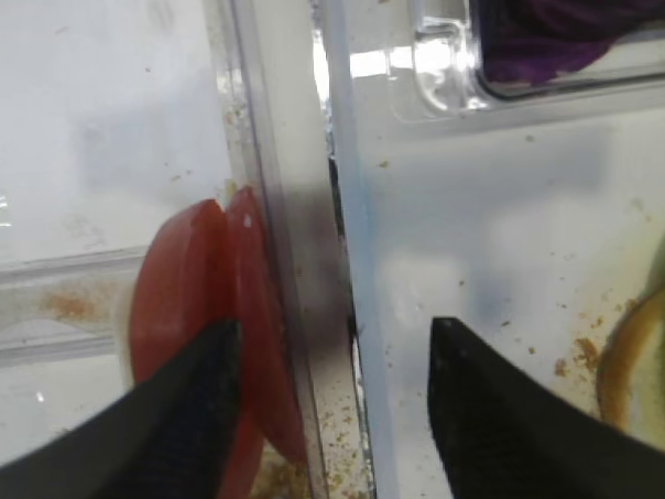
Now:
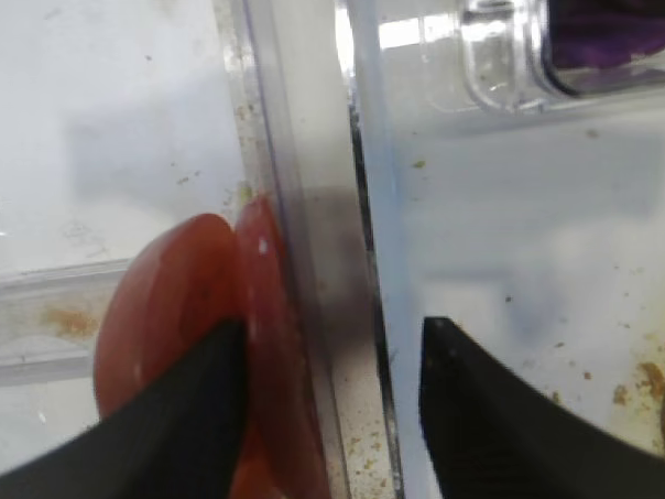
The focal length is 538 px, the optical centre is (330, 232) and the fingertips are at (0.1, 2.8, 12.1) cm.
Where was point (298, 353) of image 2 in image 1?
[279, 321]
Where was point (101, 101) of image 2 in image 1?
[103, 107]
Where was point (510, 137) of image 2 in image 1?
[459, 139]
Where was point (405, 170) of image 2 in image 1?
[372, 168]
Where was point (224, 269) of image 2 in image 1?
[220, 247]
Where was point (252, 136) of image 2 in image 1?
[238, 138]
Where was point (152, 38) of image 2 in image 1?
[151, 51]
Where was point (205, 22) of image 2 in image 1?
[198, 38]
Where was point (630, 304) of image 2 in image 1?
[565, 287]
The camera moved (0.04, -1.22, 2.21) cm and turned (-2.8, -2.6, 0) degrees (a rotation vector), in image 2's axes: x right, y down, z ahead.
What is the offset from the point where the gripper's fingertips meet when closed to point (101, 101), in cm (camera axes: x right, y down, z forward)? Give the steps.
Same point in image 1: (103, 107)
Lens distortion: small
Without the rotation = (103, 107) rotated by (2.8, 2.6, 0) degrees = (129, 81)
Shift in x = 129 − 101 = 28 px
Pixels from centre = 129 − 330 = -201 px
Depth = (focal length × move right − pixels from centre × move ahead) / shift = (538 × 0.04 − (-201) × 2.21) / 28 = (21.52 − (-444.21)) / 28 = 465.73 / 28 = 16.6 cm
Right of the camera = (x − centre x) × depth / focal length = (101 − 330) × 16.6 / 538 = -7.1 cm
Down from the camera = (y − centre y) × depth / focal length = (101 − 232) × 16.6 / 538 = -4.0 cm
From the fingertips = (right, down, depth) − fingertips = (-7.1, -4.0, 16.6) − (0.1, 2.8, 12.1) = (-7.2, -6.8, 4.5) cm
Is that point where the fingertips would close? no
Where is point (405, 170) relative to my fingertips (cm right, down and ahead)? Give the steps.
Same point in image 1: (372, 168)
Lens distortion: small
Without the rotation = (372, 168) rotated by (2.8, 2.6, 0) degrees = (397, 141)
Shift in y = 141 − 170 = -29 px
Pixels from centre = 141 − 232 = -91 px
Depth = (focal length × move down − pixels from centre × move ahead) / shift = (538 × (-1.22) − (-91) × 2.21) / (-29) = (-656.36 − (-201.11)) / (-29) = -455.25 / (-29) = 15.7 cm
Right of the camera = (x − centre x) × depth / focal length = (405 − 330) × 15.7 / 538 = 2.2 cm
Down from the camera = (y − centre y) × depth / focal length = (170 − 232) × 15.7 / 538 = -1.8 cm
From the fingertips = (right, down, depth) − fingertips = (2.2, -1.8, 15.7) − (0.1, 2.8, 12.1) = (2.1, -4.6, 3.6) cm
Is that point where the fingertips would close? no
